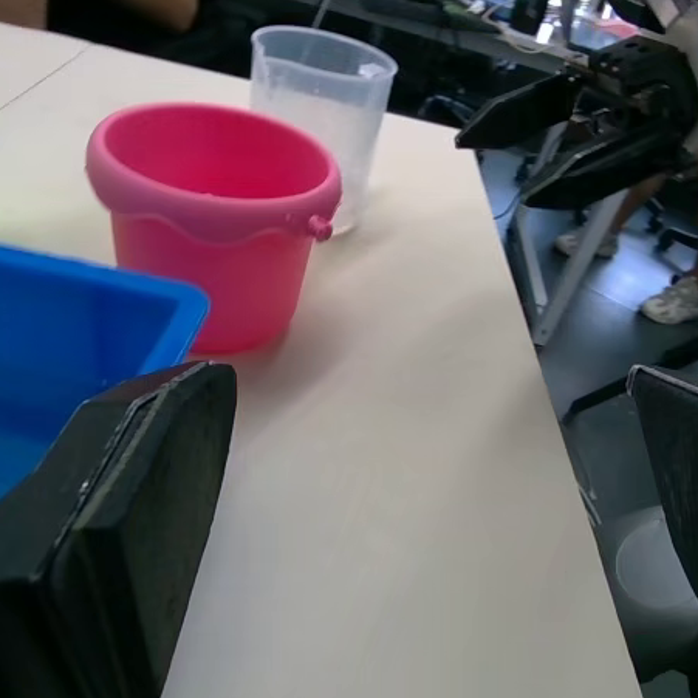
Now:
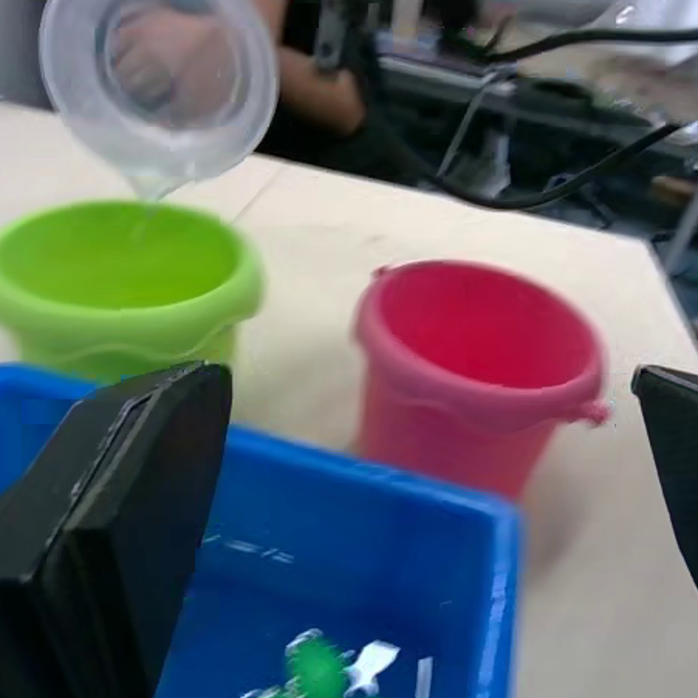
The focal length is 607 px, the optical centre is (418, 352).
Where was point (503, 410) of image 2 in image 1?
[222, 220]
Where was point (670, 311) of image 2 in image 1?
[478, 190]
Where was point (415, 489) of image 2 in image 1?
[110, 277]
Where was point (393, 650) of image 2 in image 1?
hidden
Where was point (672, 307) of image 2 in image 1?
[480, 186]
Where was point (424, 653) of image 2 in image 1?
hidden
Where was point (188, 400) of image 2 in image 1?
on the gripper
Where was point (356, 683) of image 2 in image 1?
hidden
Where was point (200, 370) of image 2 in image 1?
on the gripper
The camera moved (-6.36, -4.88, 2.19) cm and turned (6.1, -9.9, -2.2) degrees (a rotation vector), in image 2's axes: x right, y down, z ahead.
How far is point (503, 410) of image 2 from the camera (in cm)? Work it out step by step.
In image 1: (222, 220)
Lens distortion: small
Without the rotation = (222, 220) rotated by (-6.1, 9.9, 2.2) degrees = (339, 285)
Disparity in x = 339 - 503 = -164 px
Pixels from centre = 339 - 418 = -79 px
Depth = (focal length × move right - pixels from centre × move ahead) / disparity = (607 × (-6.36) - (-79) × 2.19) / (-164) = (-3860.52 - (-173.01)) / (-164) = -3687.51 / (-164) = 22.5 cm
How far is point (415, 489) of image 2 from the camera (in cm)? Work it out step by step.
In image 1: (110, 277)
Lens distortion: small
Without the rotation = (110, 277) rotated by (-6.1, 9.9, 2.2) degrees = (236, 336)
Disparity in x = 236 - 415 = -179 px
Pixels from centre = 236 - 418 = -182 px
Depth = (focal length × move right - pixels from centre × move ahead) / disparity = (607 × (-6.36) - (-182) × 2.19) / (-179) = (-3860.52 - (-398.58)) / (-179) = -3461.94 / (-179) = 19.3 cm
